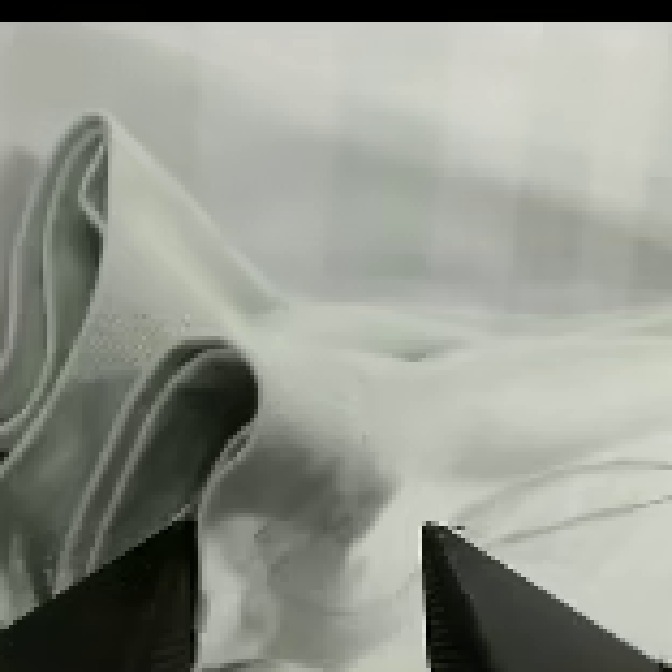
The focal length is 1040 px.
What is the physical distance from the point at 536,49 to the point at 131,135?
0.462ft

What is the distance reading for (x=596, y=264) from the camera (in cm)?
33.7

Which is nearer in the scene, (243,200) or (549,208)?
(243,200)

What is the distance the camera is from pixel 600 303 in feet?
1.126

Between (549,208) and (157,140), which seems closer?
(157,140)

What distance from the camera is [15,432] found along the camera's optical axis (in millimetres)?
175

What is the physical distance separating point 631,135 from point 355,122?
0.137 m

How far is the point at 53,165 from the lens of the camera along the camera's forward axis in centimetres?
17.7

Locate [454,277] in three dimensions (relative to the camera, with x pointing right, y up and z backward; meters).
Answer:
(0.032, 0.015, -0.279)

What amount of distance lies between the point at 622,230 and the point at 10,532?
0.779 ft

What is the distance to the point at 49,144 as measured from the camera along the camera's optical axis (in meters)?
0.180

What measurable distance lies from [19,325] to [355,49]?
0.338 feet

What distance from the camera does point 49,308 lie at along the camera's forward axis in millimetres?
175

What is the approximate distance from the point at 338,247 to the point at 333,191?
13 millimetres

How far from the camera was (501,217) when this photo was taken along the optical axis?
29.1cm

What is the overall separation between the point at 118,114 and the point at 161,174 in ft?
0.044

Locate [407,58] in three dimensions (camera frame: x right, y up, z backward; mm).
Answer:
(17, 66, -249)

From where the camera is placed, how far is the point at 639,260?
359 mm

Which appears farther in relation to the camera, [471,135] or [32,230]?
[471,135]

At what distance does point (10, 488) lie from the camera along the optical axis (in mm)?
175

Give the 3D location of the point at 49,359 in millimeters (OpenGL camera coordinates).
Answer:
(-48, -4, -174)
